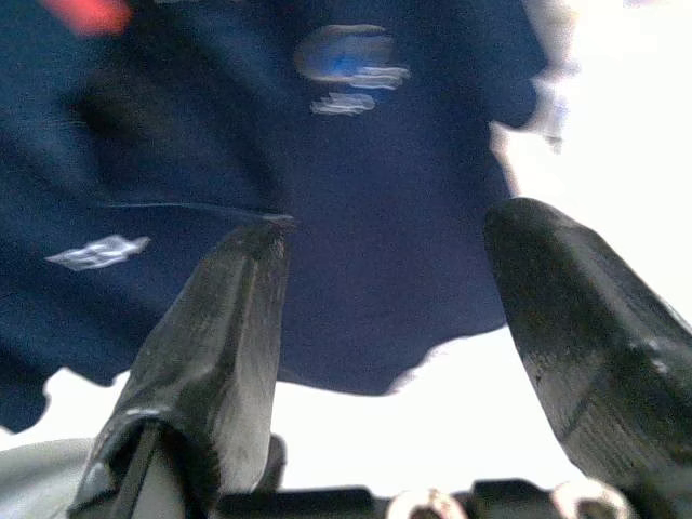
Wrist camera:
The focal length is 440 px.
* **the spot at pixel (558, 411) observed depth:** 7.2 cm.
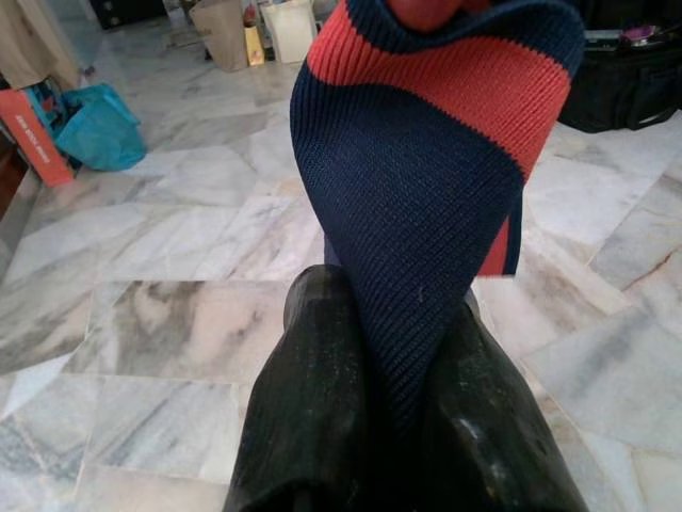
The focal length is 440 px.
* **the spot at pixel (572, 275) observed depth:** 101.1 cm.
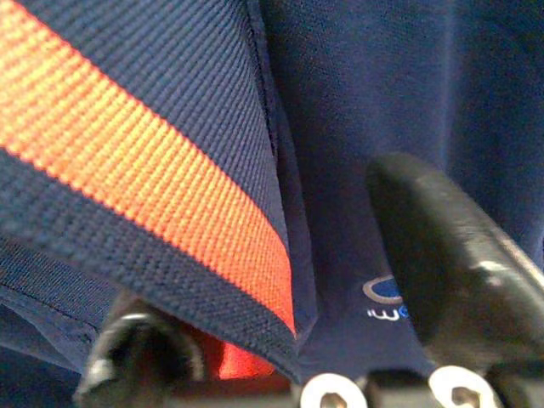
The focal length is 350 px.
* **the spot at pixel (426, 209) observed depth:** 7.0 cm.
